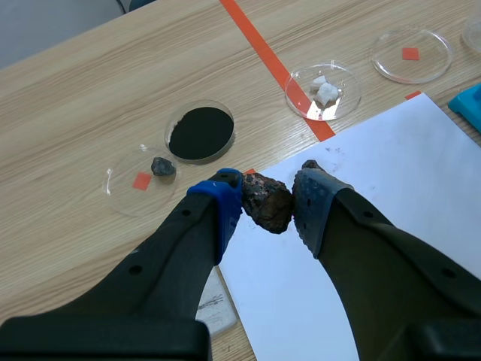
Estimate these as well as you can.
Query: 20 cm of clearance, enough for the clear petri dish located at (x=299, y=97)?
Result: Yes.
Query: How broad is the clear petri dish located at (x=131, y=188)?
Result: 9.3 cm.
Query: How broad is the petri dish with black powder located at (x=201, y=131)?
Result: 8.9 cm.
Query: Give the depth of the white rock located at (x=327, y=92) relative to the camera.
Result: 34.8 cm.
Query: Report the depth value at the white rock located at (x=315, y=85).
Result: 36.0 cm.
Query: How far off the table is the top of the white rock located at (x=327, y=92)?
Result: 1.7 cm.
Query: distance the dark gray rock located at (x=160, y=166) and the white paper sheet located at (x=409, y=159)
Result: 27.4 cm.
